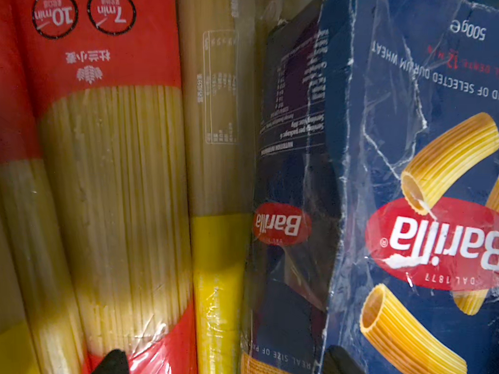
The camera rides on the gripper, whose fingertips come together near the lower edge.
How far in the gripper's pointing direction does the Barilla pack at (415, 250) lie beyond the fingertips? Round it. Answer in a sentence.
Looking down the gripper's axis, the fingertips are behind the Barilla pack at (415, 250) by 4 centimetres.
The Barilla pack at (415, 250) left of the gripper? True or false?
False.
